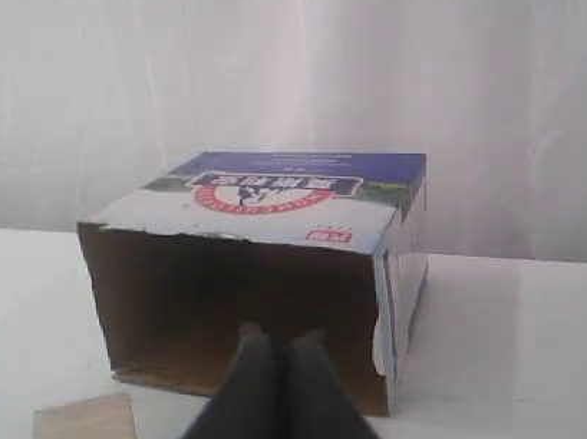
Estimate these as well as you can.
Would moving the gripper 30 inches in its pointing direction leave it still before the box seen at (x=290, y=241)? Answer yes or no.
No
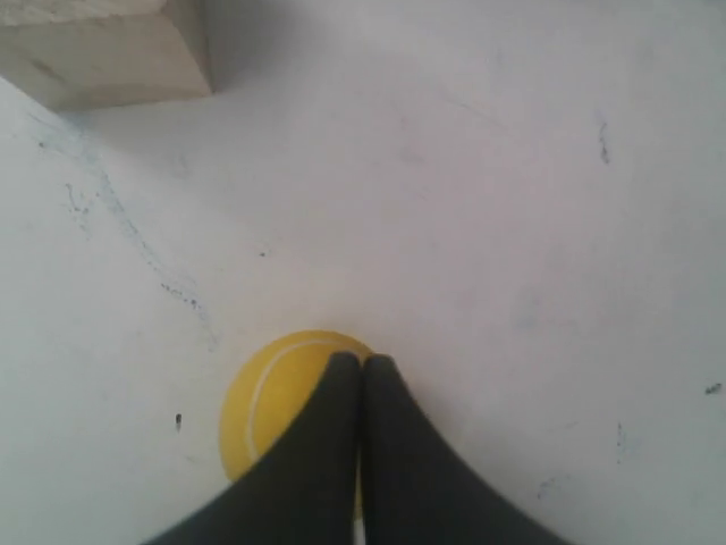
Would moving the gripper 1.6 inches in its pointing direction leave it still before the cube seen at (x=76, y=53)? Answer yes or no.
Yes
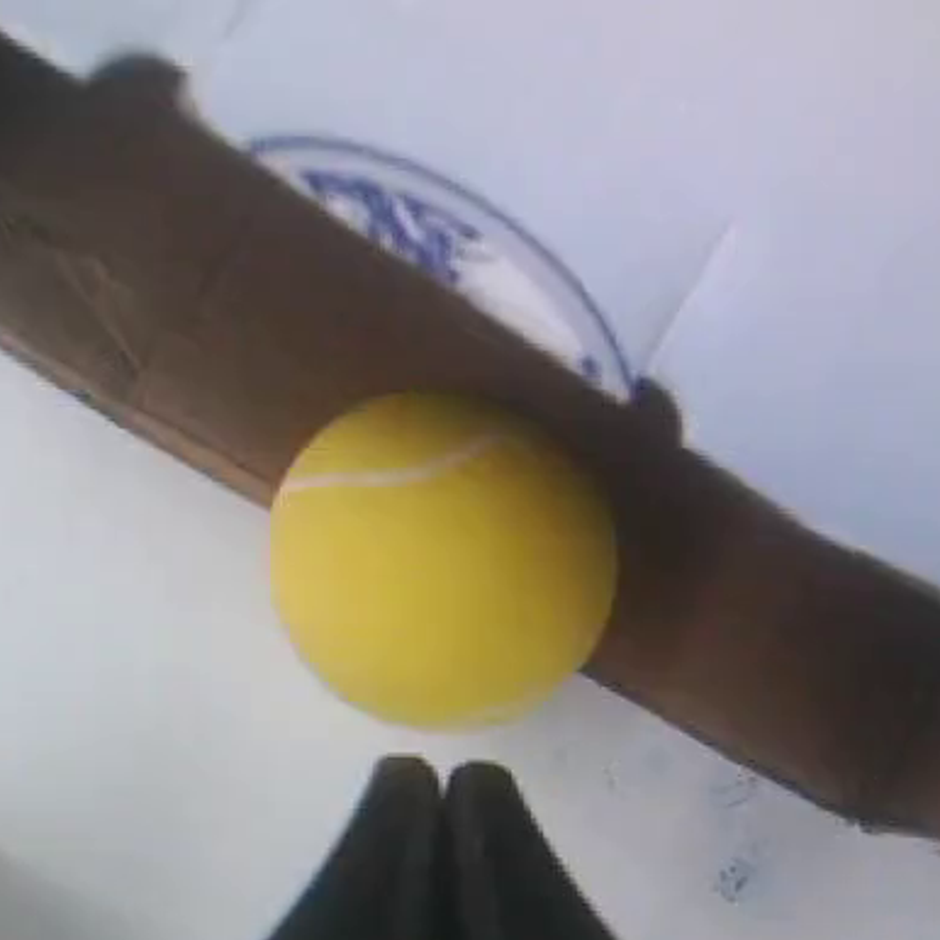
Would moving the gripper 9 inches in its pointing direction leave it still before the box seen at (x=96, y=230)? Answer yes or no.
No
